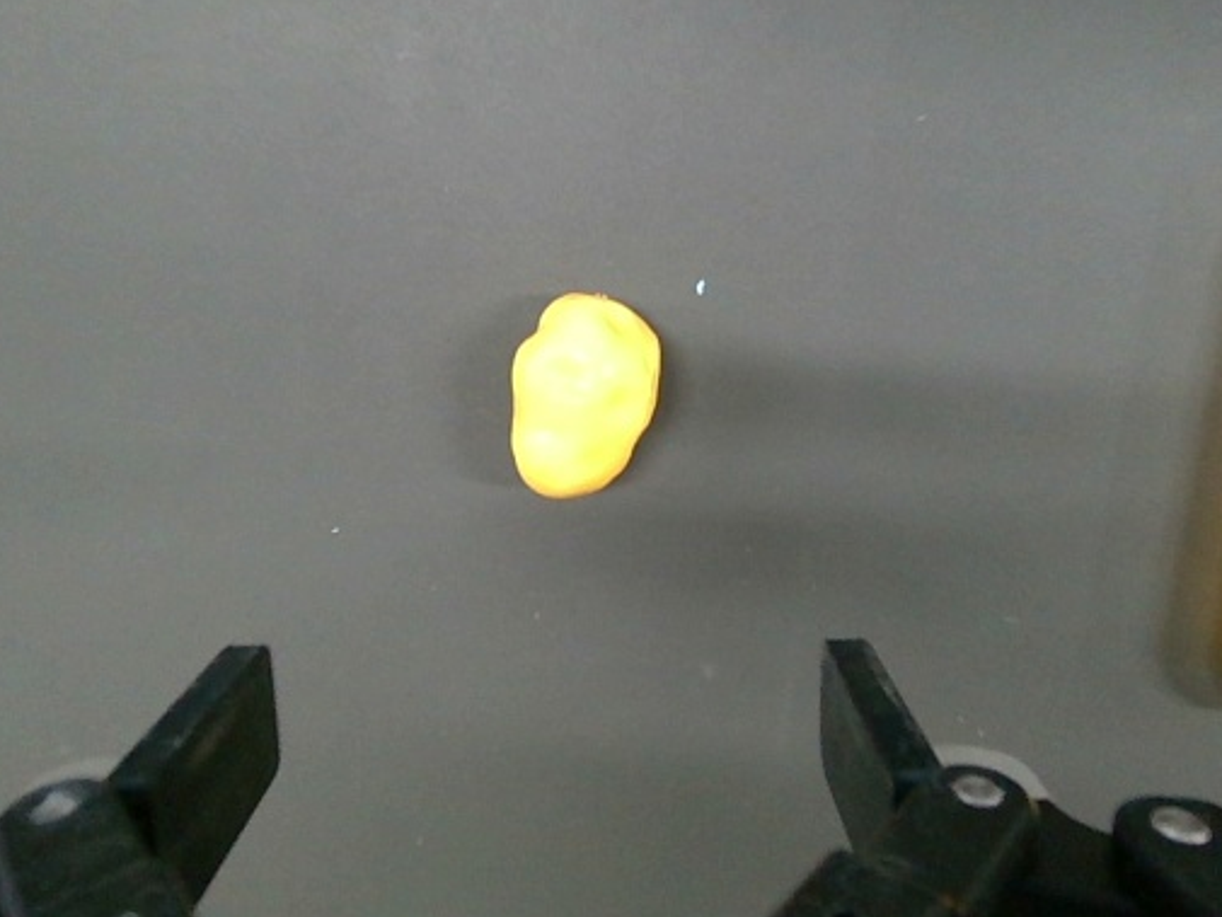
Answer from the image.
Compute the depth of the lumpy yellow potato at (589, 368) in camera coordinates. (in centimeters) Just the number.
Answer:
40.0
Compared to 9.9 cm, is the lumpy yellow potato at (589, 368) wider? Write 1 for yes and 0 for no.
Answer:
0
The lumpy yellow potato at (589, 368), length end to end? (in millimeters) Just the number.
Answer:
90
